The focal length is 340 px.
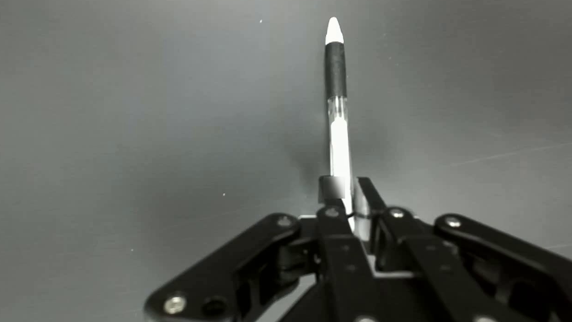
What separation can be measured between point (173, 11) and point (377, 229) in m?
0.180

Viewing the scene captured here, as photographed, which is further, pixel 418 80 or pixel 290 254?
pixel 418 80

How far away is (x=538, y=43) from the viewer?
0.218 m

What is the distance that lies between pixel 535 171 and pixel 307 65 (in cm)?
16.9

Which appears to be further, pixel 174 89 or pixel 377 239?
pixel 174 89

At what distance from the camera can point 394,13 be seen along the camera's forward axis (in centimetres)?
21.5

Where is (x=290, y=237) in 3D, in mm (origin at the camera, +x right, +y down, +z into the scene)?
(2, 26, 114)

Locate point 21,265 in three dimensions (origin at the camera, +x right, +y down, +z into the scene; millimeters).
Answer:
(-184, 73, 236)

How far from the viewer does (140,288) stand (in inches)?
9.42

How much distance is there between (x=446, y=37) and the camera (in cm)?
21.7

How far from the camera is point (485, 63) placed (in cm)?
21.9

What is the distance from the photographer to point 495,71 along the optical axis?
22.0cm

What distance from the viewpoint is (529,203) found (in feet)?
0.756

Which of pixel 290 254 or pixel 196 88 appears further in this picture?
pixel 196 88

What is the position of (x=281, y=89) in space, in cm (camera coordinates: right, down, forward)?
(-0.3, -4.7, 22.0)

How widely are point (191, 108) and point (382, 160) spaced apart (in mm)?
132

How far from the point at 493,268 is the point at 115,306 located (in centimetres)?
24.0

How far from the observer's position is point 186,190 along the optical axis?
22.9 cm

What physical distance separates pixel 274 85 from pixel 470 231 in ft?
0.480

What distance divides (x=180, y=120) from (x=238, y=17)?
0.076 m

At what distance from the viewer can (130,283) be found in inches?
9.40
